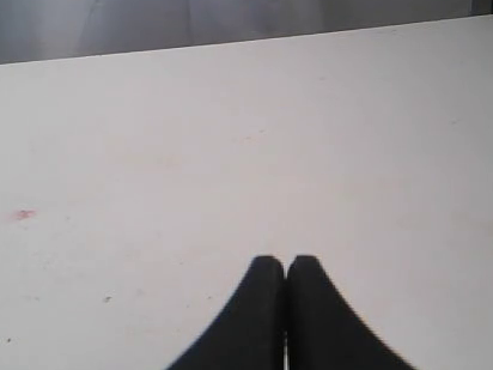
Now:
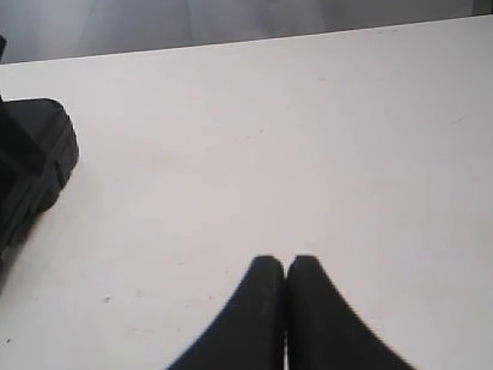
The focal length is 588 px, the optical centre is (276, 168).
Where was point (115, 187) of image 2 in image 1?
[114, 186]
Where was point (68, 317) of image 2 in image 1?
[67, 317]
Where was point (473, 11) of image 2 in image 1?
[472, 10]
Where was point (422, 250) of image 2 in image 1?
[422, 250]
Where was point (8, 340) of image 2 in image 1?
[7, 340]
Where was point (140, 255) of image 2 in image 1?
[139, 255]
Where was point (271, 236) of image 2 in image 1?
[270, 235]
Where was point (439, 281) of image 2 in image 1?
[439, 281]
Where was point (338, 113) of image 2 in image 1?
[337, 112]
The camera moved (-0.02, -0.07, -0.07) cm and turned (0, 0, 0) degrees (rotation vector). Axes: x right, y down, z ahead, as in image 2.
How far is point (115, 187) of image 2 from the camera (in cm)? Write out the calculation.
Match in image 1: (114, 186)
Lens distortion: small
Corrected for the turn = (114, 186) rotated by (0, 0, 0) degrees = (114, 186)
Shift in x = 114 - 115 = -1 px, too small to triangulate
Depth: about 46.3 cm
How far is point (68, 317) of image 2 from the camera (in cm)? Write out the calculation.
Match in image 1: (67, 317)
Lens distortion: small
Corrected for the turn = (67, 317) rotated by (0, 0, 0) degrees = (67, 317)
Shift in x = 67 - 68 = -1 px, too small to triangulate
Depth: about 35.6 cm
